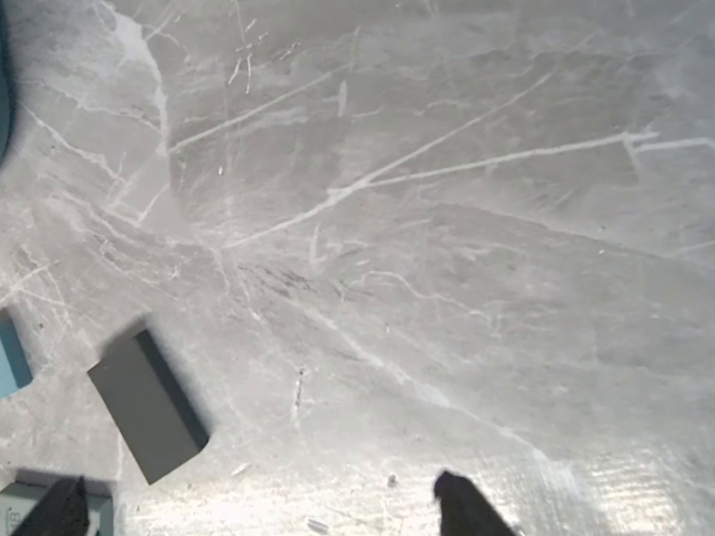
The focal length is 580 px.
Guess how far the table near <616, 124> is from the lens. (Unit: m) 0.188 m
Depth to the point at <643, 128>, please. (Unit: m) 0.187 m
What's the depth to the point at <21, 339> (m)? 0.217 m
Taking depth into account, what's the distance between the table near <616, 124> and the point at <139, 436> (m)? 0.186 m
